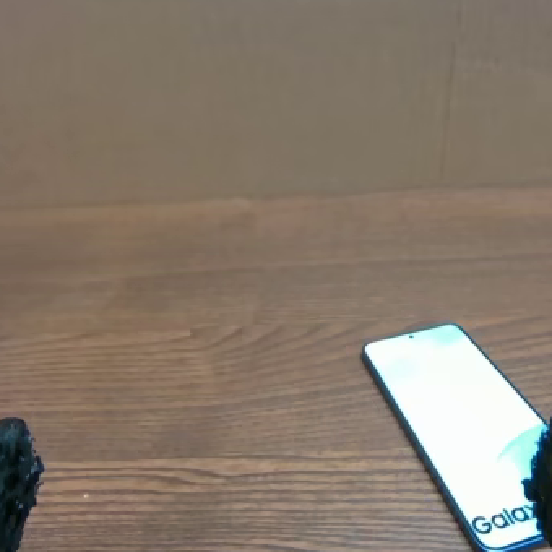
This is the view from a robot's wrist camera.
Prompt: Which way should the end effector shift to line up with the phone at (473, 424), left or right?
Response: The phone at (473, 424)? right.

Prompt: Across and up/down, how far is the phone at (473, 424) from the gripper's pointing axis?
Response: Go 10.1 cm to the right and 14.1 cm down.

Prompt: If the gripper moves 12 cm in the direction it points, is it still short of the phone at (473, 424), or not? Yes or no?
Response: yes

